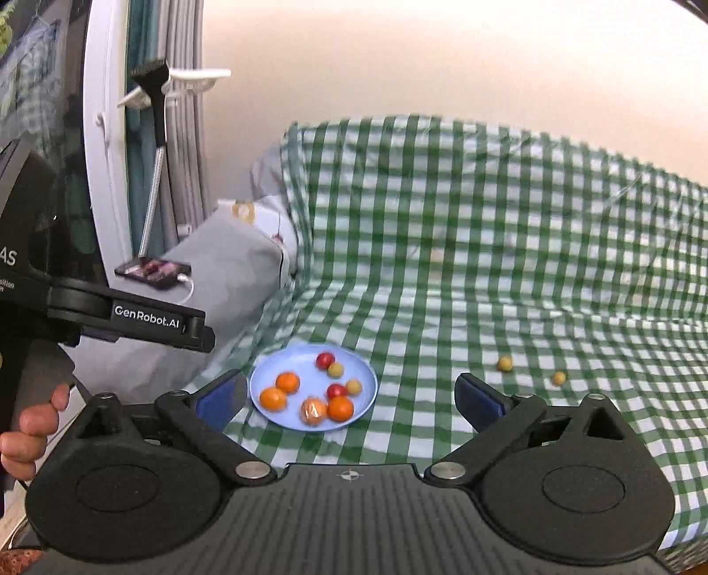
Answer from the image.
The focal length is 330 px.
Q: Tell me if the light blue plate seen at (265, 380) is beyond 0.93 m from the camera.
[a] Yes
[b] No
A: b
Q: Which is nearest the camera out of pixel (91, 325) and pixel (411, 182)?
[a] pixel (411, 182)
[b] pixel (91, 325)
A: b
Q: Camera-to-pixel (440, 268) range?
[a] 0.286 m
[b] 0.476 m
[c] 0.791 m
A: c
Q: Give me the direct distance from the light blue plate seen at (265, 380) to pixel (565, 113).
[a] 2.713 m
[b] 1.641 m
[c] 4.486 m
[d] 0.992 m
A: d
Q: What's nearer the camera in this picture, pixel (363, 400) or pixel (365, 185)?
[a] pixel (365, 185)
[b] pixel (363, 400)
A: b
